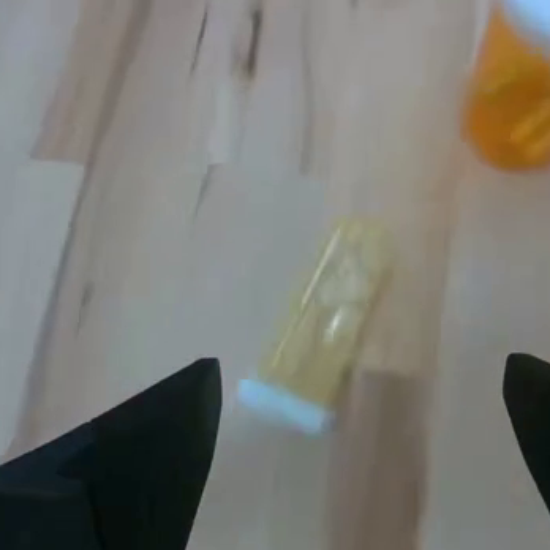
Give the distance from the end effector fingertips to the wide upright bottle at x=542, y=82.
88 millimetres

